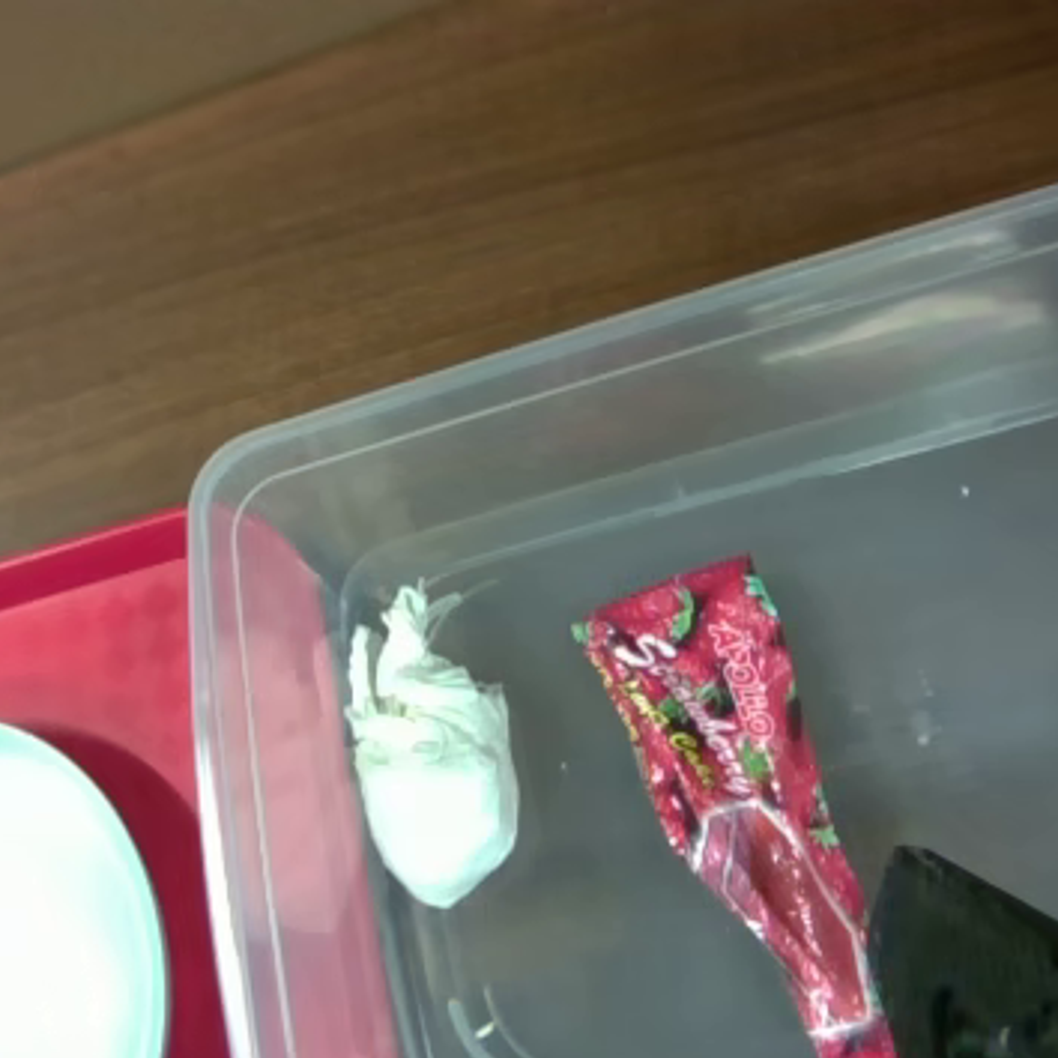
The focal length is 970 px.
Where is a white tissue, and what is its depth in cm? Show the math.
Pixel: (425, 715)
Edges: (409, 586), (453, 900)
Span in the image = √((453 - 409)² + (900 - 586)²) = 317 px
Real span ≈ 9.0 cm
Distance from the camera = focal length × real span / span in the image = 970 × 9.0 / 317 = 27.5 cm
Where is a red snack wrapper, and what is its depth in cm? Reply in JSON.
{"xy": [685, 644], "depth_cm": 28.1}
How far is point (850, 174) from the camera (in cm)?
34.5
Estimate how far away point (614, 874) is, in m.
0.277
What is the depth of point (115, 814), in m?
0.300
